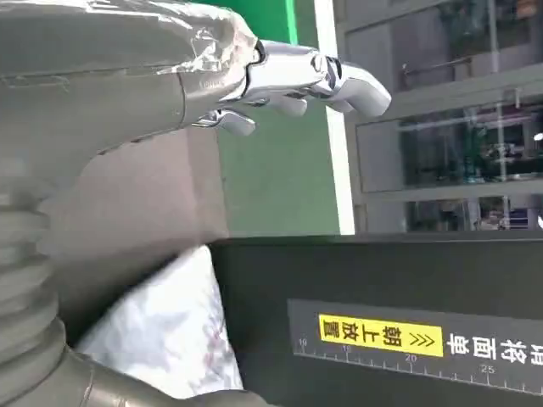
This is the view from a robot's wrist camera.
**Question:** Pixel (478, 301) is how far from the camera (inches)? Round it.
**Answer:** Pixel (478, 301) sits about 9 inches away.

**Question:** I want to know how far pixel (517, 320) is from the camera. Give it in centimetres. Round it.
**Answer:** Roughly 21 centimetres.

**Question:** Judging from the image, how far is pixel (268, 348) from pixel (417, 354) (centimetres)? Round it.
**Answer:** Best guess: 13 centimetres.

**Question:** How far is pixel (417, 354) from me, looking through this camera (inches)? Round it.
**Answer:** 10 inches.

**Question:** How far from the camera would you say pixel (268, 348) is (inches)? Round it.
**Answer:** Approximately 12 inches.

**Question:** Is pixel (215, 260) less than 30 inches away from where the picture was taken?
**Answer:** Yep.

